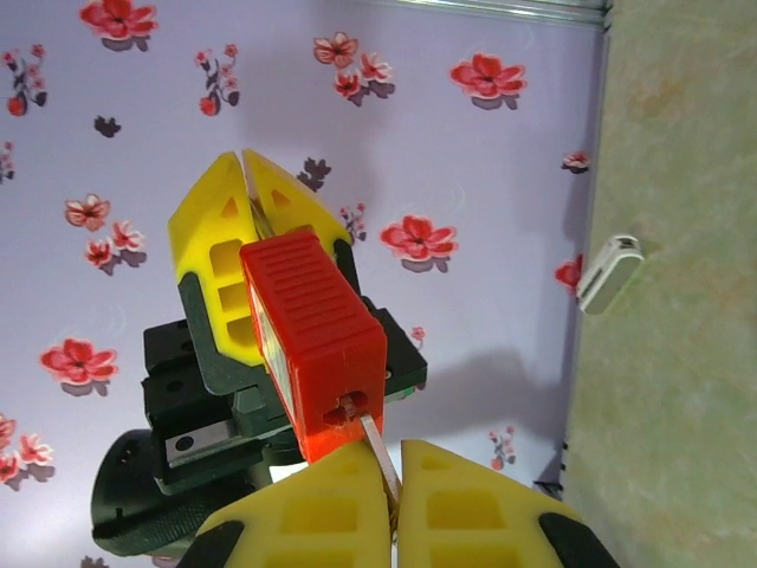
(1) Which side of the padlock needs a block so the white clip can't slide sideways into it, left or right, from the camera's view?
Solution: right
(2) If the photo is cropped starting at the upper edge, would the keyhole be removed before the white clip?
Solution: no
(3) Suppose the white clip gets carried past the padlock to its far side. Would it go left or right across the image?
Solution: left
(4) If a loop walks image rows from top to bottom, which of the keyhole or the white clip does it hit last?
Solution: the keyhole
